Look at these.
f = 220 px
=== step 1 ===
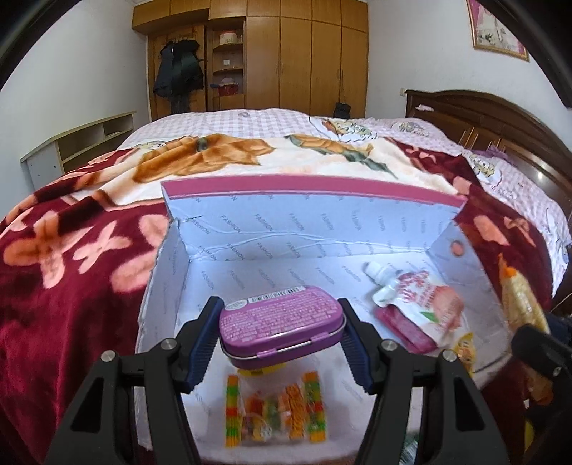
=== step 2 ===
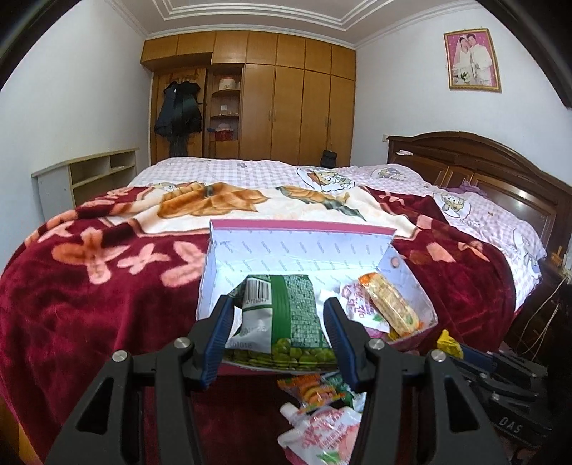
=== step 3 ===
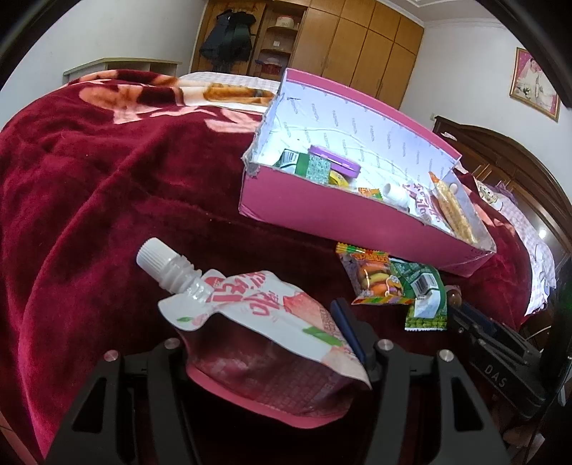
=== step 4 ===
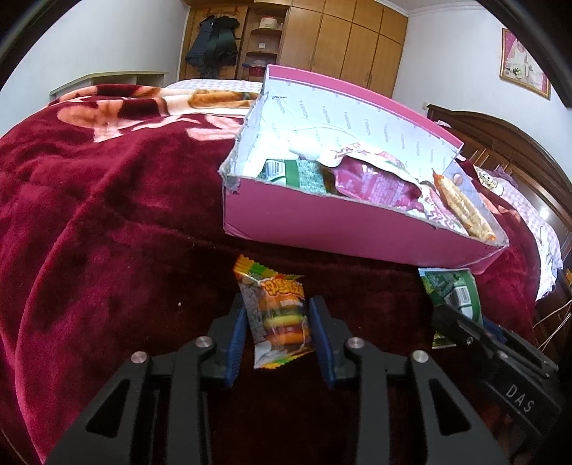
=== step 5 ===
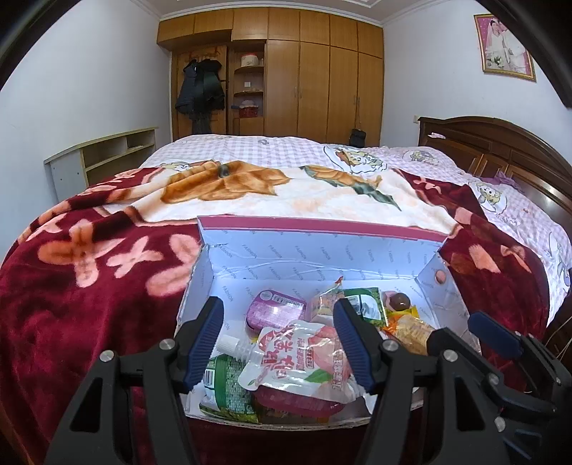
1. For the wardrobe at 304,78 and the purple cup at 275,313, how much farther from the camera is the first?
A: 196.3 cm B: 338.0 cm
A: 196.3 cm
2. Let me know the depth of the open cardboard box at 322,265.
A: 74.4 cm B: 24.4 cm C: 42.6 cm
B: 24.4 cm
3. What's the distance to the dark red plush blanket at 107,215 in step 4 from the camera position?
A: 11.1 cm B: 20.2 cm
A: 11.1 cm
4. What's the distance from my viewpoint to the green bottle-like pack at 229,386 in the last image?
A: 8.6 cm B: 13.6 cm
B: 13.6 cm
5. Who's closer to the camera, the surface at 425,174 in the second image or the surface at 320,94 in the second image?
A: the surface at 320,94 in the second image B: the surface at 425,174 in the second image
B: the surface at 425,174 in the second image
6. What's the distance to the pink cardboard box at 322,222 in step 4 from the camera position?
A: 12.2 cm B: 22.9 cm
A: 12.2 cm
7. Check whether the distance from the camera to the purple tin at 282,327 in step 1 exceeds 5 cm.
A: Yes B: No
A: Yes
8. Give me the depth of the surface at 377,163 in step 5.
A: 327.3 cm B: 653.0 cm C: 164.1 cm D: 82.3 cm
D: 82.3 cm
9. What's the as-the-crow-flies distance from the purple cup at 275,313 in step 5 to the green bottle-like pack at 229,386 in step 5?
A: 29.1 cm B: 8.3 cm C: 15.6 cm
B: 8.3 cm
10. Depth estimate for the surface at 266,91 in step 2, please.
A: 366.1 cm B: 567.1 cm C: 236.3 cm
C: 236.3 cm
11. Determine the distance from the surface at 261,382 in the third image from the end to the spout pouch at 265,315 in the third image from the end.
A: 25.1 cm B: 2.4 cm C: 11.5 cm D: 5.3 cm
B: 2.4 cm
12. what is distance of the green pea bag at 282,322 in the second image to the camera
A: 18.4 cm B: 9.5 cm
B: 9.5 cm
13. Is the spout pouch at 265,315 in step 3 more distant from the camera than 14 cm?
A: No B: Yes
A: No
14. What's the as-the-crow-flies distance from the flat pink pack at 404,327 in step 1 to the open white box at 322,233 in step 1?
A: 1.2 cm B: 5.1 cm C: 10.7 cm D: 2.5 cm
C: 10.7 cm
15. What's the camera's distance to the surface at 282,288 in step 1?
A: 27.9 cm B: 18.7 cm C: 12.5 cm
B: 18.7 cm
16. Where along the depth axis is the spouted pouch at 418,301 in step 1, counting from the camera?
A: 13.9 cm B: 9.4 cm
A: 13.9 cm
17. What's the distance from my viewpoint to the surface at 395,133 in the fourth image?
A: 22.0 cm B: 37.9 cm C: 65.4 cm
A: 22.0 cm
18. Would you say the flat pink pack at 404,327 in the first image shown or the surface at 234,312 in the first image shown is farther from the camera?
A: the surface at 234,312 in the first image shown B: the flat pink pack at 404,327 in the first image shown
B: the flat pink pack at 404,327 in the first image shown
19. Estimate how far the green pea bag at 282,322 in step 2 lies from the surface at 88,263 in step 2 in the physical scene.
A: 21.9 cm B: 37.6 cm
B: 37.6 cm
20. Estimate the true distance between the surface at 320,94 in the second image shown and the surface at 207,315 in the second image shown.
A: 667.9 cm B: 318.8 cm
B: 318.8 cm
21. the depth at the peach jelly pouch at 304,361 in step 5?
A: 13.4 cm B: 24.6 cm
A: 13.4 cm
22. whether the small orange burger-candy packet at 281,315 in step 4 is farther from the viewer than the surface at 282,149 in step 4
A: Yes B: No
B: No
